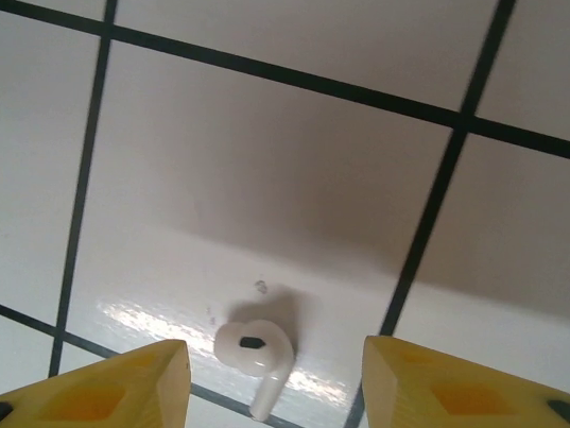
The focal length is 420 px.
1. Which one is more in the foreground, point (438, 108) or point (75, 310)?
Point (438, 108) is closest.
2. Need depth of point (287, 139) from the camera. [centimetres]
The camera is 11.3 cm from point (287, 139).
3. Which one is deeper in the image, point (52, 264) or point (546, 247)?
Probably point (52, 264).
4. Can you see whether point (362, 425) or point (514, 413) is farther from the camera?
Point (362, 425), by depth.
